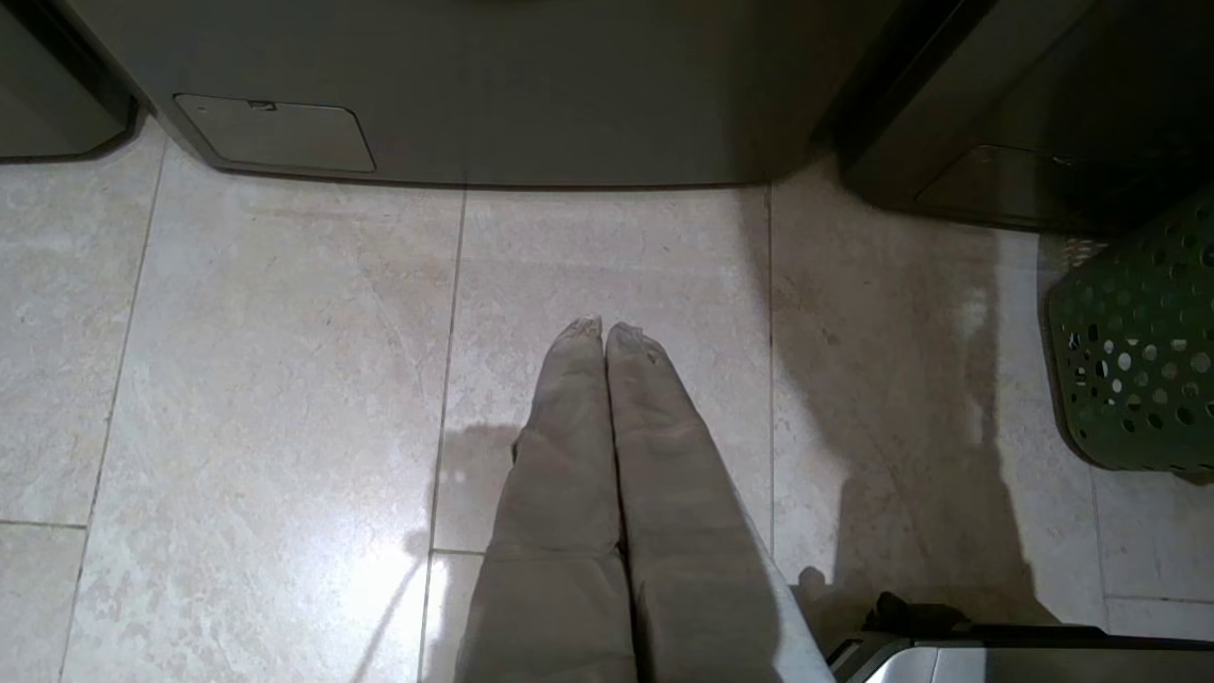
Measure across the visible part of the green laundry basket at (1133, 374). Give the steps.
Real size ~ 21.5 cm
Opposite edges: (1133, 233), (1133, 469)
Size in the image = 469 - 233 = 236 px
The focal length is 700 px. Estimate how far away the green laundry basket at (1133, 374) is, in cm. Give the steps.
Depth = focal length * real size / size in the image = 700 * 21.5 / 236 = 63.8 cm
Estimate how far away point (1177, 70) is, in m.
0.503
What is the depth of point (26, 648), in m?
0.660
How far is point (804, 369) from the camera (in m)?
0.718
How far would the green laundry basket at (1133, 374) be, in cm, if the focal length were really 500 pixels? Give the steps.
Depth = focal length * real size / size in the image = 500 * 21.5 / 236 = 45.6 cm
